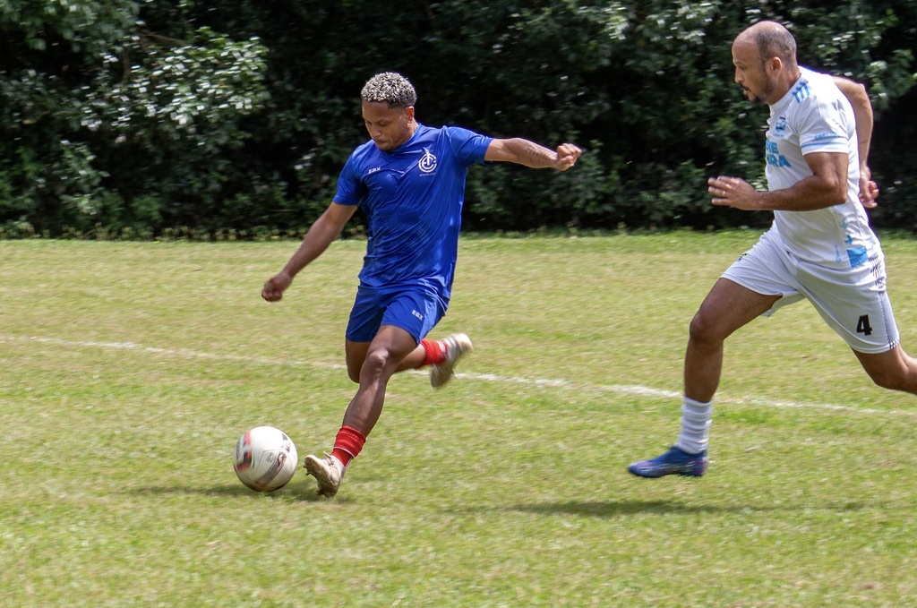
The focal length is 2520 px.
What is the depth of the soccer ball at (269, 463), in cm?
1132.8
